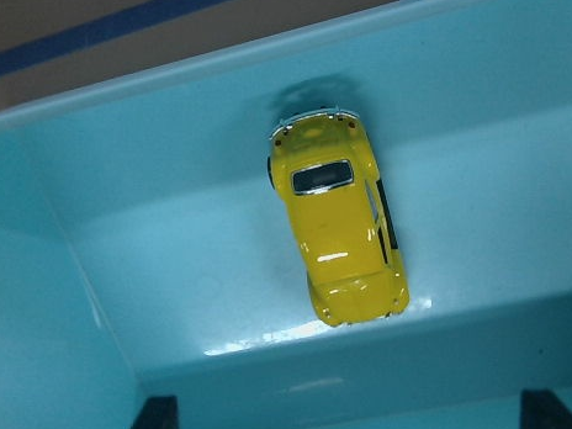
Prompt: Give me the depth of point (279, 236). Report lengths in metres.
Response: About 0.287 metres.

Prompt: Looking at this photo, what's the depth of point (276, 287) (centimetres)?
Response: Depth: 30.0 centimetres.

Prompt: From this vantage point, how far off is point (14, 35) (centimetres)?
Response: 26.0 centimetres.

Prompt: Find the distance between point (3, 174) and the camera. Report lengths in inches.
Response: I'd estimate 10.5 inches.

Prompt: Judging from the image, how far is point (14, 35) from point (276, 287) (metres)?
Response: approx 0.172 metres

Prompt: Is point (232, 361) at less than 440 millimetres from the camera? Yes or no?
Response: yes

